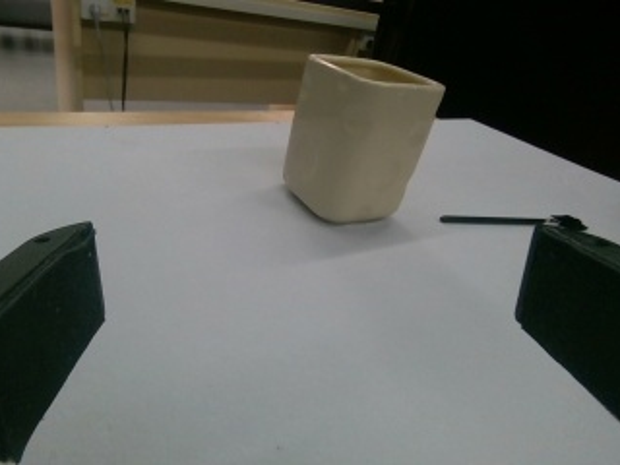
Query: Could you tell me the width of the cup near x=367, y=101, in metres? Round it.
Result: Around 0.10 m, I'd say.
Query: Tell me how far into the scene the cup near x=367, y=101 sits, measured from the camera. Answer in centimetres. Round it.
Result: Approximately 27 cm.
